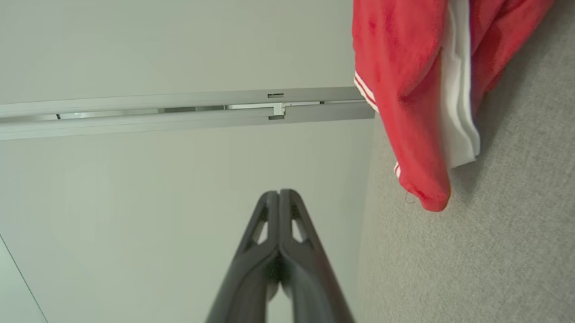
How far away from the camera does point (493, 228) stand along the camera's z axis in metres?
0.199

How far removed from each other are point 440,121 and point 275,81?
17.95 inches

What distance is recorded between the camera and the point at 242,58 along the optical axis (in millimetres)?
591

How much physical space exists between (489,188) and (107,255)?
0.799m

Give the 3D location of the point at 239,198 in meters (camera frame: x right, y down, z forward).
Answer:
(-0.103, 0.079, 0.713)

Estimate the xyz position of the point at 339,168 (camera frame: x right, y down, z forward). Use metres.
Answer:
(0.108, 0.015, 0.701)

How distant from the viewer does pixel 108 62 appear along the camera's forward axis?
1.882ft

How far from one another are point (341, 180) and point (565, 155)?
56.3 centimetres

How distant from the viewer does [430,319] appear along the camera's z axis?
0.275 m

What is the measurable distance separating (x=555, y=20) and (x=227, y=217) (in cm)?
65.6

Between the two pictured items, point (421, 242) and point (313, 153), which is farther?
point (313, 153)

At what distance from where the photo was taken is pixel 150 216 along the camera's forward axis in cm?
71.5

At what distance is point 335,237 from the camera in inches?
30.85

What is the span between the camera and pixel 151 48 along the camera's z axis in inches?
22.45

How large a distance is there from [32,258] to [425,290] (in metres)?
0.865

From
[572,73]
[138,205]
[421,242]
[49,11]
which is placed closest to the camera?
[572,73]

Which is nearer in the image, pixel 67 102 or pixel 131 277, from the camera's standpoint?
pixel 67 102

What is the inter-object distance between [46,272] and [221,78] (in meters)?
0.650

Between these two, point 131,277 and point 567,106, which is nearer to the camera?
point 567,106

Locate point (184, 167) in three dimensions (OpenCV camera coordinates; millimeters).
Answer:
(-207, 13, 672)

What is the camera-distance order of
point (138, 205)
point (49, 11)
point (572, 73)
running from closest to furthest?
point (572, 73), point (49, 11), point (138, 205)

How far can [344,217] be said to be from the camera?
0.757 meters

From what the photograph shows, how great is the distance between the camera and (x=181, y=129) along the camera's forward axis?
636 mm
